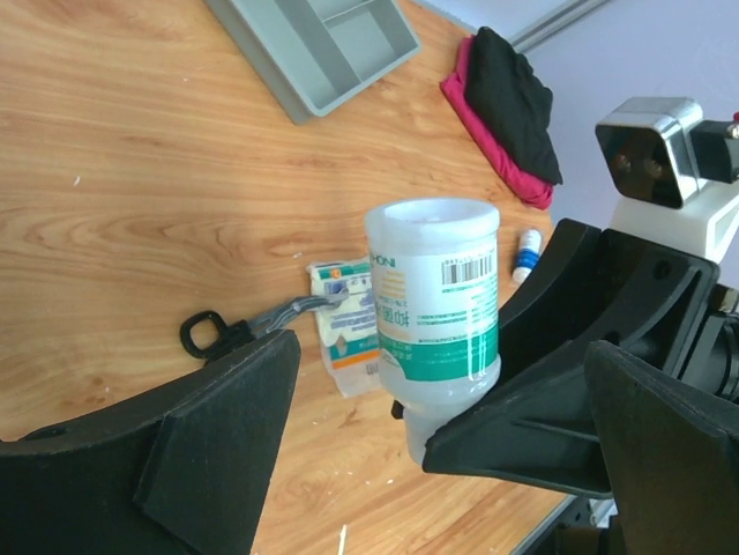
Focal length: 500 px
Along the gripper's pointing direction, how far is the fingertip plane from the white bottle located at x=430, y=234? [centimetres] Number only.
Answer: 2.7
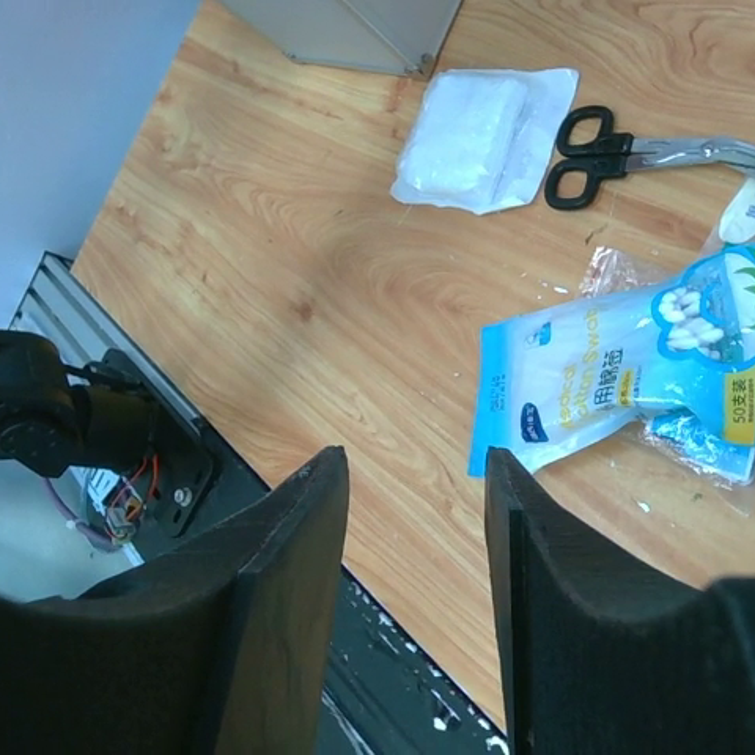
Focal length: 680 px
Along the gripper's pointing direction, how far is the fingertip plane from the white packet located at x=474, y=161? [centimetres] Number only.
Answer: 28.2
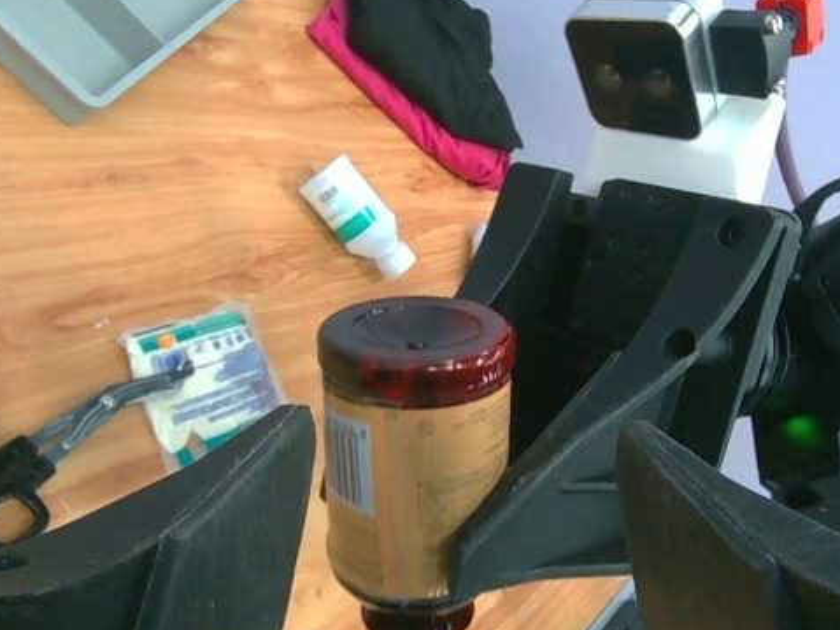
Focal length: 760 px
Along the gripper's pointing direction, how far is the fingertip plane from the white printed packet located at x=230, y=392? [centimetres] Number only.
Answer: 18.4
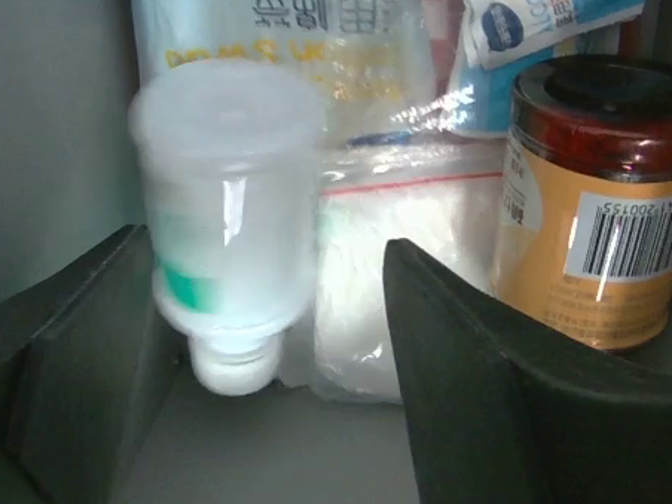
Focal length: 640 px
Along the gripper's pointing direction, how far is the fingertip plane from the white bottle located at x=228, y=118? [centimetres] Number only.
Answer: 2.1
